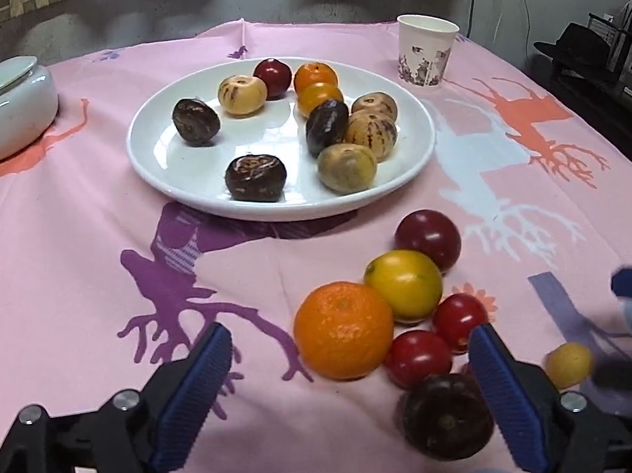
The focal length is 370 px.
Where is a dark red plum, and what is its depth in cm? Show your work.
Pixel: (428, 239)
Endpoints: (401, 222), (460, 251)
Size in the image = √((460 - 401)² + (251 - 222)²) = 66 px
Physical size ≈ 4.0 cm
Depth = focal length × physical size / size in the image = 370 × 4.0 / 66 = 22.4 cm
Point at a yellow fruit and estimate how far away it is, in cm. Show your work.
Pixel: (403, 284)
Endpoints: (383, 253), (432, 312)
Size in the image = √((432 - 383)² + (312 - 253)²) = 77 px
Physical size ≈ 3.9 cm
Depth = focal length × physical size / size in the image = 370 × 3.9 / 77 = 18.7 cm
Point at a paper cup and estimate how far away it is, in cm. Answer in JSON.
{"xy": [425, 52], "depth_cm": 37.3}
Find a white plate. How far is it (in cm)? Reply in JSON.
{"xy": [259, 130], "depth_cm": 31.5}
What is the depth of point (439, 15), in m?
1.01
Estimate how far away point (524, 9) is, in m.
1.05
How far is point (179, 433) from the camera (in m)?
0.07
